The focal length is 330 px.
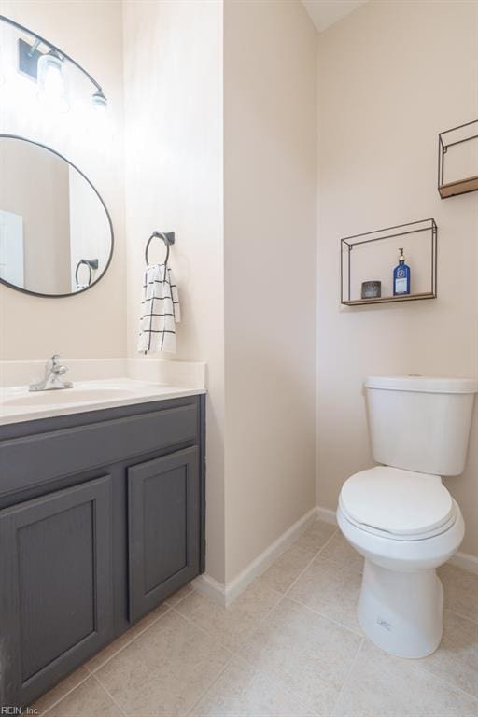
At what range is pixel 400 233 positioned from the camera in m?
1.62

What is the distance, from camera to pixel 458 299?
4.88ft

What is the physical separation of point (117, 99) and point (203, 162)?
0.79m

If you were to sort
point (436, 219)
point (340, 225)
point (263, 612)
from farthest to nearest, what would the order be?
point (340, 225) > point (436, 219) > point (263, 612)

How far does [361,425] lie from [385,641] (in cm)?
90

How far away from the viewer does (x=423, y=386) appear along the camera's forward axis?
1395mm

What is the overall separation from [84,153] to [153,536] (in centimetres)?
165

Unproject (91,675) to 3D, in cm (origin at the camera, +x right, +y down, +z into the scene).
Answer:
(-45, 97, 102)

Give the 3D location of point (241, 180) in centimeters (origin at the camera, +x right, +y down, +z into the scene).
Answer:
(1, -70, 132)

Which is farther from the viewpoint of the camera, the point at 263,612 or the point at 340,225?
the point at 340,225

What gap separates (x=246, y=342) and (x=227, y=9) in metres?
1.24

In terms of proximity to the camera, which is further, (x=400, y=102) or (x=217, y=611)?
(x=400, y=102)

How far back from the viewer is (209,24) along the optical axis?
4.16 feet

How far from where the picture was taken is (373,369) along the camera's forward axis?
1.72 meters

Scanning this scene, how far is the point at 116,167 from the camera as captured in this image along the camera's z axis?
1659 mm

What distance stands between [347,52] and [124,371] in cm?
207

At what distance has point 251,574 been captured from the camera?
142cm

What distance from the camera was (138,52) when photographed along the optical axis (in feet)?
5.22

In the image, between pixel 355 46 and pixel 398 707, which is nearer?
pixel 398 707

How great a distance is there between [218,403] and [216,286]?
17.9 inches

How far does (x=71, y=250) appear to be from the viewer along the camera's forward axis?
4.87 feet

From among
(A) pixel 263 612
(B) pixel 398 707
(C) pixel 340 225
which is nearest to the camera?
(B) pixel 398 707

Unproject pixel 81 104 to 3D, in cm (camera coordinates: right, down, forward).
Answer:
(-71, -115, 151)
